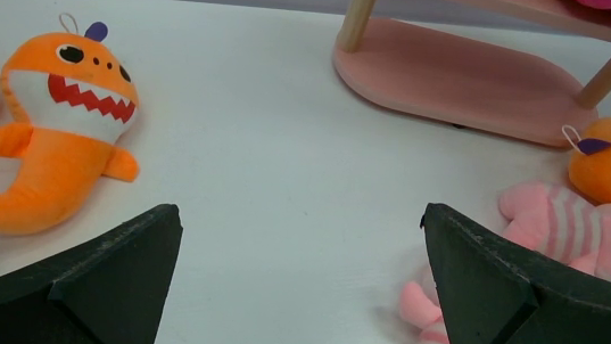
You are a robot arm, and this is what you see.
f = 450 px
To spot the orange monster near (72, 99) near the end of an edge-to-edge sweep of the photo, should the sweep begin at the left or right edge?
Right.
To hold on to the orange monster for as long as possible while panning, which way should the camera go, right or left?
Left.
